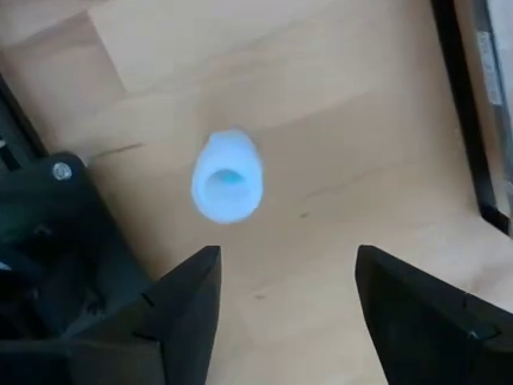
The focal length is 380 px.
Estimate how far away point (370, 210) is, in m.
0.241
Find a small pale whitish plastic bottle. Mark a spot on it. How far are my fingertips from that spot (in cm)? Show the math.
Where the fingertips would meet: at (288, 263), depth ~ 11.0 cm
Small pale whitish plastic bottle: at (227, 180), depth ~ 16.7 cm
Forward = object depth - fingertip depth = 16.7 - 11.0 = 5.7 cm
Right of the fingertips ~ -2.1 cm
Down from the fingertips ~ -2.6 cm
Distance = sqrt(forward**2 + right**2 + down**2) = sqrt(5.7**2 + (-2.1)**2 + (-2.6)**2) = 6.6 cm
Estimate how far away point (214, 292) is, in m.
0.094
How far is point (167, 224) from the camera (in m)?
0.240
